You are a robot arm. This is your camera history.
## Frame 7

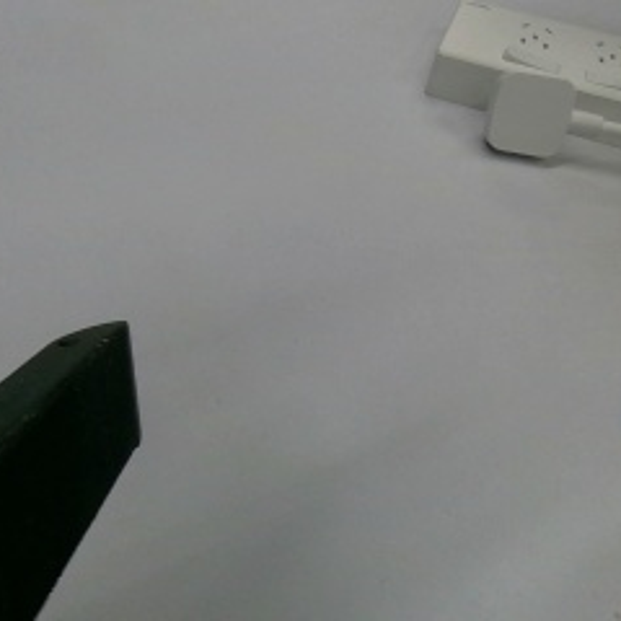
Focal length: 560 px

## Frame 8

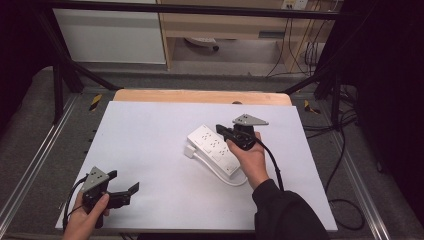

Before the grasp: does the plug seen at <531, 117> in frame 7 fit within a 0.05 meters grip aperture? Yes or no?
yes
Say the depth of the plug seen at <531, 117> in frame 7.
0.266 meters
